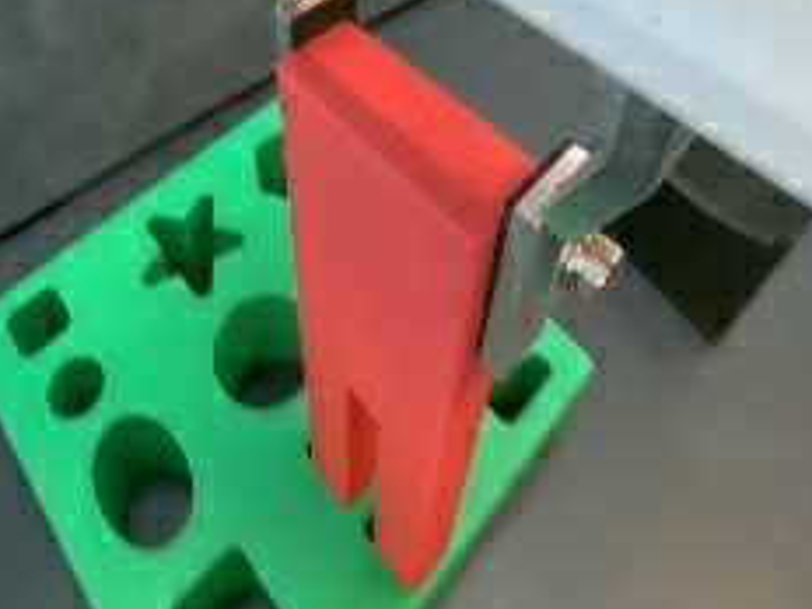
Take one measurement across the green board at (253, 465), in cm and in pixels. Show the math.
Physical size: about 23.9 cm
Opposite edges: (21, 284), (429, 603)
Apparent size = sqrt((429 - 21)^2 + (603 - 284)^2) = 518 px
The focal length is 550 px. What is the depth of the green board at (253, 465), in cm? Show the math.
Distance from the camera = focal length * physical size / apparent size = 550 * 23.9 / 518 = 25.4 cm
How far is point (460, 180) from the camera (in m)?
0.113
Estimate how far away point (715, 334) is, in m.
0.345
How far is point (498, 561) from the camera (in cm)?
28.5
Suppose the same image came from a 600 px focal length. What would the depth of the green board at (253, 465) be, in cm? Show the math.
Distance from the camera = focal length * physical size / apparent size = 600 * 23.9 / 518 = 27.7 cm
